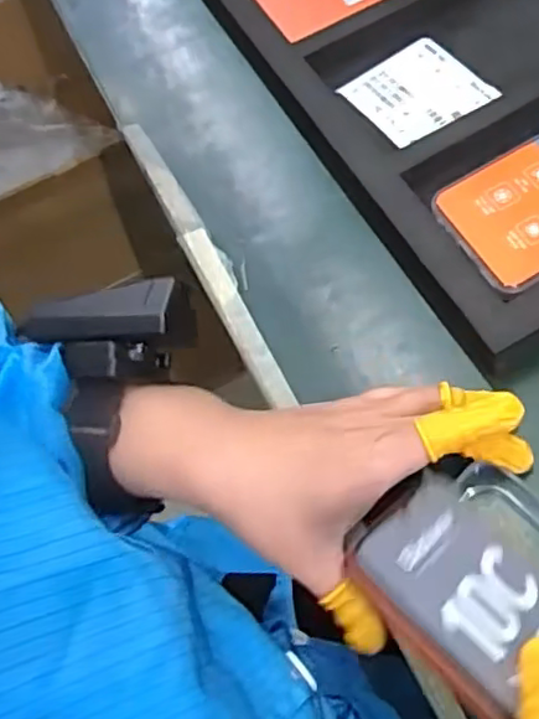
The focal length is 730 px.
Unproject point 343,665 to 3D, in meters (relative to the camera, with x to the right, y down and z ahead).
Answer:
(0.049, 0.186, 0.462)

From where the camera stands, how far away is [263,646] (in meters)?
0.326

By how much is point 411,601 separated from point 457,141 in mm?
254

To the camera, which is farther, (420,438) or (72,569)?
(420,438)

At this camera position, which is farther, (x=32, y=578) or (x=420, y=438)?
(x=420, y=438)

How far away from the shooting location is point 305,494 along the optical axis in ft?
1.013

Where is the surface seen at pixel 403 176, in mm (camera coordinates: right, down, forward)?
(74, -101, 387)

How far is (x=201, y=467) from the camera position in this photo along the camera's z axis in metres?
0.321

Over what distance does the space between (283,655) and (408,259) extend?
19.3cm

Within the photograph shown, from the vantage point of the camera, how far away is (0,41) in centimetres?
102.4

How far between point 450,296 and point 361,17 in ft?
0.731

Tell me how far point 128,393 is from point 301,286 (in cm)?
39.1

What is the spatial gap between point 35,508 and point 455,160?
0.892ft

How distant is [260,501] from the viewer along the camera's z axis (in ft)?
1.040

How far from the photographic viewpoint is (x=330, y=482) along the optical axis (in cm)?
30.5

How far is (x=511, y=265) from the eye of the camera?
354 mm

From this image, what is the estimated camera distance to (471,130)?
392 millimetres

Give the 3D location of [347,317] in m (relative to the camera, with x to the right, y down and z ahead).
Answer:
(0.078, -0.041, 0.697)

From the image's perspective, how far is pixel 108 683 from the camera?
24.7 cm

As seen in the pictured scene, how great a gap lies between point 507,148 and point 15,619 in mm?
324
